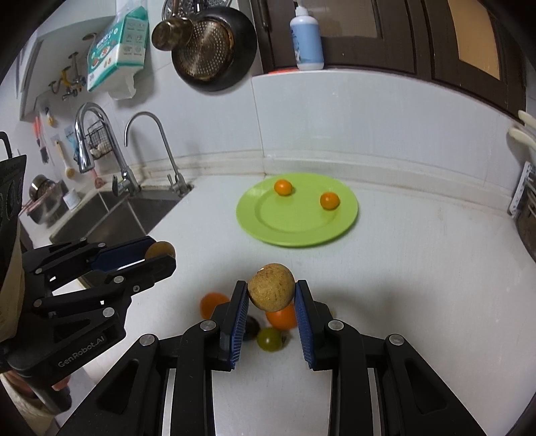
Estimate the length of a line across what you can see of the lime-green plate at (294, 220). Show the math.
Actual span ≈ 21.4 cm
Edges: (236, 209), (357, 209)
Apparent span = 357 - 236 = 121 px
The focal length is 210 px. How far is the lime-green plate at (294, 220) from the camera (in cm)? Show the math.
Distance = focal length · actual span / apparent span = 210 · 21.4 / 121 = 37.1 cm
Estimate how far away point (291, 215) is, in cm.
35.8
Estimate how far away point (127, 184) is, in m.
0.575
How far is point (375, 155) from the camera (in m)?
0.387
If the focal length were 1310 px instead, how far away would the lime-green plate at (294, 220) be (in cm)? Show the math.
Distance = focal length · actual span / apparent span = 1310 · 21.4 / 121 = 231.7 cm
